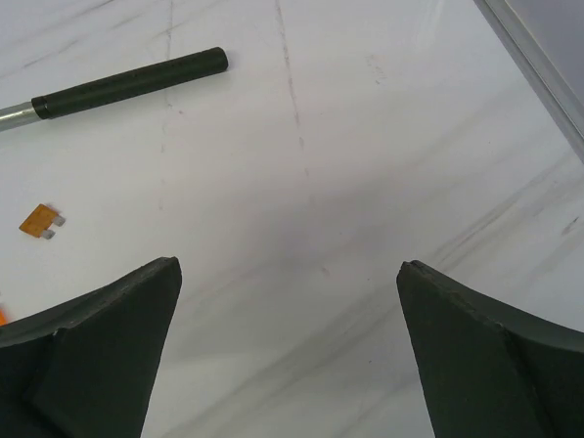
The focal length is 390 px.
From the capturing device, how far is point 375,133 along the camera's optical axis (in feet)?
0.846

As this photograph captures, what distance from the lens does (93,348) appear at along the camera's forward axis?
0.286ft

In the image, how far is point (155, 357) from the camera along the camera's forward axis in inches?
4.93

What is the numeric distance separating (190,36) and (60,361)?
0.294 meters

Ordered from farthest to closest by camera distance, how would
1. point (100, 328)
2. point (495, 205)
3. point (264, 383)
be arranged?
point (495, 205)
point (264, 383)
point (100, 328)

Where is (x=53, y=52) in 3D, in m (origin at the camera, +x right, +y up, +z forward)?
(-0.188, 0.132, 0.303)

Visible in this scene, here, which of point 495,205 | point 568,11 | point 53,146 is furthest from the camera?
point 568,11

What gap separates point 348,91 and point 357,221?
0.348ft

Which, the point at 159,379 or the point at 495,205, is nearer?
the point at 159,379

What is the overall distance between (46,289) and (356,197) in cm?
18.3

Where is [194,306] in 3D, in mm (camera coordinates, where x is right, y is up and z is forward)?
(-52, -46, 204)

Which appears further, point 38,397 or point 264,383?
point 264,383

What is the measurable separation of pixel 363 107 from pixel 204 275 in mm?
158

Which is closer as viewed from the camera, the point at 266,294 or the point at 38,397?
the point at 38,397

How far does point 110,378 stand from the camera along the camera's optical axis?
9.5 cm

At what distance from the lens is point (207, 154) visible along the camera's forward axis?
9.92 inches

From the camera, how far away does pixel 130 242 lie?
22.3 centimetres

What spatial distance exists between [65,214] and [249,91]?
0.483 ft

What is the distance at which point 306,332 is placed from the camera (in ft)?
0.641

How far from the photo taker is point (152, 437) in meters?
0.174

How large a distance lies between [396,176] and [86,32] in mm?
275

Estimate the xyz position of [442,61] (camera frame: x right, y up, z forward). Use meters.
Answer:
(0.115, 0.120, 0.290)

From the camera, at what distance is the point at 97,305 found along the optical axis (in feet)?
0.310
